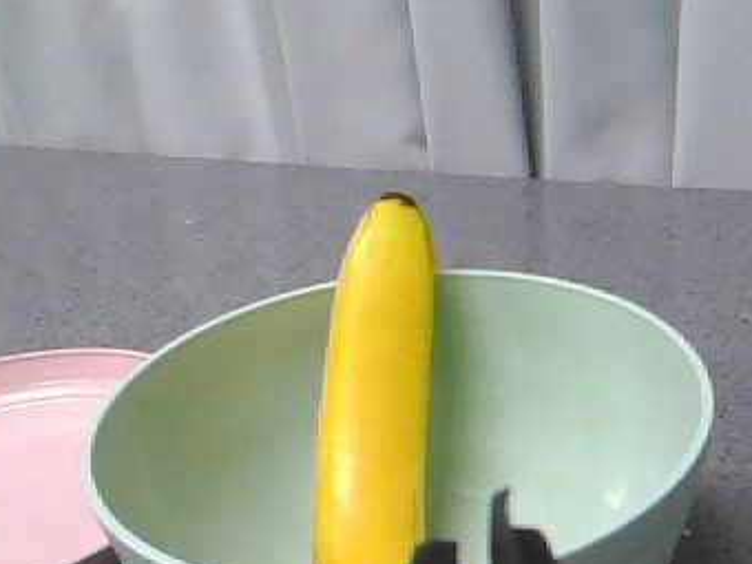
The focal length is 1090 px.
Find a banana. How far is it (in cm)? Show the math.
Position in the image: (372, 436)
Endpoints: (324, 387), (428, 392)
Size in pixels = sqrt((428 - 324)^2 + (392 - 387)^2) = 104 px
True size: about 3.8 cm
Distance = focal length * true size / size in pixels = 1090 * 3.8 / 104 = 39.8 cm
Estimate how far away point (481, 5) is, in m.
0.787
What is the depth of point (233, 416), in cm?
41.2
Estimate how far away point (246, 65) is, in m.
0.891
